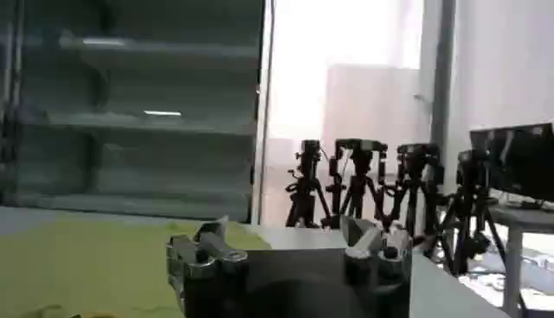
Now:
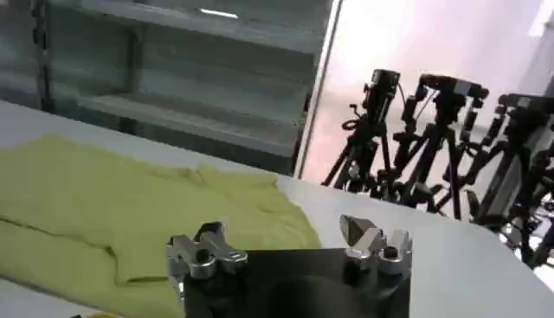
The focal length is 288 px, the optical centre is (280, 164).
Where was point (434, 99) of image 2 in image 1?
[350, 157]
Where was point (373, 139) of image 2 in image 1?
[311, 194]
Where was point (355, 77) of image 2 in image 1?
[288, 154]
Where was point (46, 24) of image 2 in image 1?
[14, 140]
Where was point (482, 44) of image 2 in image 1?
[377, 113]
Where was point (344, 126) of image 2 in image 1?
[288, 189]
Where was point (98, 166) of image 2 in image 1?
[93, 234]
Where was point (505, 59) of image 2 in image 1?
[396, 121]
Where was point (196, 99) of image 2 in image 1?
[152, 188]
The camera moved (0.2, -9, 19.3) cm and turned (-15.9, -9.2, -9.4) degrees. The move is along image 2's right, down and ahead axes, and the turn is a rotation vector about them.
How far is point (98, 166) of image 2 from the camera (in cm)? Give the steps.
Same point in image 1: (93, 234)
Lens distortion: small
Without the rotation = (93, 234) rotated by (15.9, 9.2, 9.4) degrees = (153, 126)
Disparity in x = 153 − 98 = 55 px
Pixels from centre = 153 − 280 = -127 px
Depth = (focal length × move right − pixels from centre × move ahead) / disparity = (288 × 0.2 − (-127) × 19.3) / 55 = (57.6 − (-2451.1)) / 55 = 2508.7 / 55 = 45.6 cm
